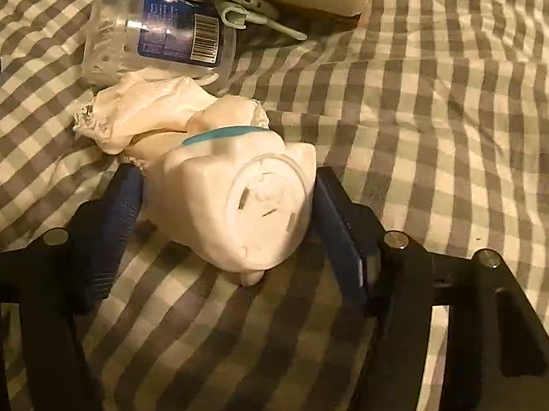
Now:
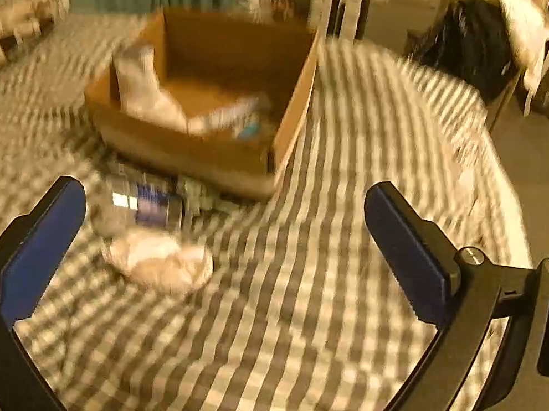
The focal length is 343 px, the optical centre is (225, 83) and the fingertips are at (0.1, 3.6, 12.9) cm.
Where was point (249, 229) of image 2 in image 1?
[331, 68]
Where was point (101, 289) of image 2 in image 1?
[75, 181]
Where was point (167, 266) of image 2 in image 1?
[188, 135]
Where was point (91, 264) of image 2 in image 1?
[64, 134]
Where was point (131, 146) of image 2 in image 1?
out of view
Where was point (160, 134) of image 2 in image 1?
out of view
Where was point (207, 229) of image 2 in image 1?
[258, 69]
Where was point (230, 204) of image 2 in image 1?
[294, 30]
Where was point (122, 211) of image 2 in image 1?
[118, 38]
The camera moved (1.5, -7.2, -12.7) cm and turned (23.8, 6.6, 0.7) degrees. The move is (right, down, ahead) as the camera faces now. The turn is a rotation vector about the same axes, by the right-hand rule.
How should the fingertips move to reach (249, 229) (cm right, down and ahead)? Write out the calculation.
In image 1: (331, 68)
Lens distortion: small
Without the rotation = (331, 68) rotated by (-23.8, -6.6, -0.7) degrees = (295, 214)
Parallax in x = 295 - 249 = 46 px
Pixels from centre = 295 - 225 = 70 px
Depth = (focal length * move right - pixels from centre * move ahead) / parallax = (343 * 1.5 - 70 * (-12.7)) / 46 = (514.5 - (-889)) / 46 = 1403.5 / 46 = 30.5 cm
Right of the camera: about 2.2 cm
Down from the camera: about 14.0 cm
From the fingertips = (right, down, depth) - fingertips = (2.2, 14.0, 30.5) - (0.1, 3.6, 12.9) = (2.1, 10.4, 17.6) cm
Between the fingers? no
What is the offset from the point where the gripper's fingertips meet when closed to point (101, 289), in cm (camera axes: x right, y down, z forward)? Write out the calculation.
In image 1: (75, 181)
Lens distortion: too large to triangulate
Depth: about 24.3 cm
Right of the camera: about -10.7 cm
Down from the camera: about 17.8 cm
From the fingertips = (right, down, depth) - fingertips = (-10.7, 17.8, 24.3) - (0.1, 3.6, 12.9) = (-10.8, 14.2, 11.4) cm
Between the fingers? no
